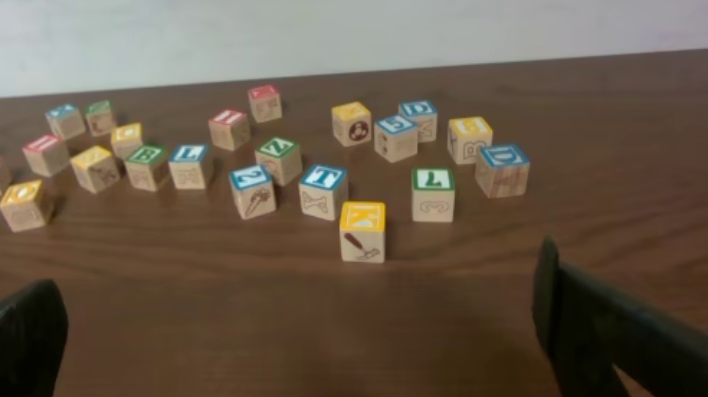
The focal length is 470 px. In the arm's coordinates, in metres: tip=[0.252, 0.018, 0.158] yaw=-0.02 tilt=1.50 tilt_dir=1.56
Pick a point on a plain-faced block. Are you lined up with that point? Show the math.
Plain-faced block: pixel (502, 166)
Going straight down, the gripper lands: below the picture
Error right in the picture ≈ 0.147 m
Error up in the picture ≈ 0.237 m
Picture right, in the arm's axes = (cos(yaw), sin(yaw)) = (cos(-0.02), sin(-0.02)) = (1.000, -0.020)
Picture up, in the arm's axes = (-sin(yaw), cos(yaw)) = (0.020, 1.000)
Move = error right × picture right + error up × picture up = 0.147 × (1.000, -0.020) + 0.237 × (0.020, 1.000) = (0.152, 0.234) m
Target = tip + move = (0.252, 0.018) + (0.152, 0.234) = (0.404, 0.252) m
Length of the move = √(0.152² + 0.234²) = 0.279 m
Lined up (within 0.02 m)? 0.279 ≥ 0.02, so no
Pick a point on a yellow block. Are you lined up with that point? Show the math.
Yellow block: pixel (361, 213)
Going straight down, the gripper lands: below the picture
Error right in the picture ≈ 0.035 m
Error up in the picture ≈ 0.195 m
Picture right, in the arm's axes = (cos(yaw), sin(yaw)) = (cos(-0.02), sin(-0.02)) = (1.000, -0.020)
Picture up, in the arm's axes = (-sin(yaw), cos(yaw)) = (0.020, 1.000)
Move = error right × picture right + error up × picture up = 0.035 × (1.000, -0.020) + 0.195 × (0.020, 1.000) = (0.039, 0.194) m
Target = tip + move = (0.252, 0.018) + (0.039, 0.194) = (0.291, 0.212) m
Length of the move = √(0.039² + 0.194²) = 0.198 m
Lined up (within 0.02 m)? 0.198 ≥ 0.02, so no
